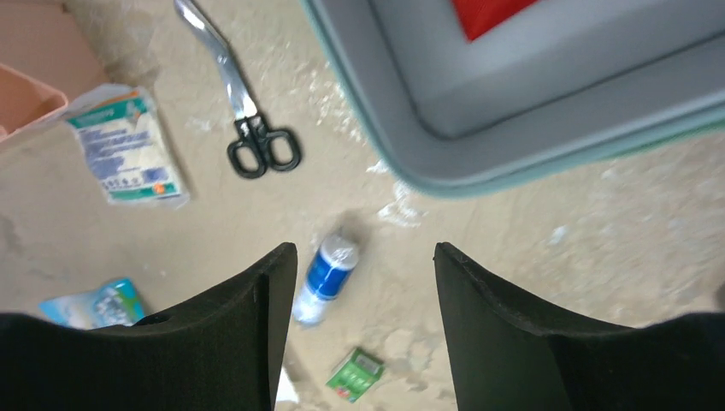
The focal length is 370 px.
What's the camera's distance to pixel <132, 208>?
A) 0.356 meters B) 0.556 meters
A
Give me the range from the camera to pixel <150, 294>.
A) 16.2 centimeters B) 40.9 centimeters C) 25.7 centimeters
B
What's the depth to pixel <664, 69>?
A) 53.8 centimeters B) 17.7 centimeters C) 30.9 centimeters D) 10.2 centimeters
B
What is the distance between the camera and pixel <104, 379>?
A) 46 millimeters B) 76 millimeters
A
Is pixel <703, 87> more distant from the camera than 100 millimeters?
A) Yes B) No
A
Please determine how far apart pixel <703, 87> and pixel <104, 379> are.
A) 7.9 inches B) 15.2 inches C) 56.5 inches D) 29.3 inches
A
